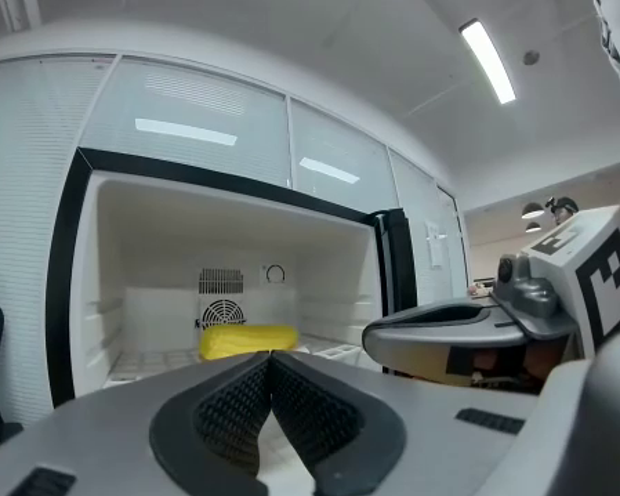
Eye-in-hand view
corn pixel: x=246, y=341
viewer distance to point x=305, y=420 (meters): 0.076
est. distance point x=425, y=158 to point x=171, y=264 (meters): 3.048
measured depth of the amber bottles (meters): Not in this picture.
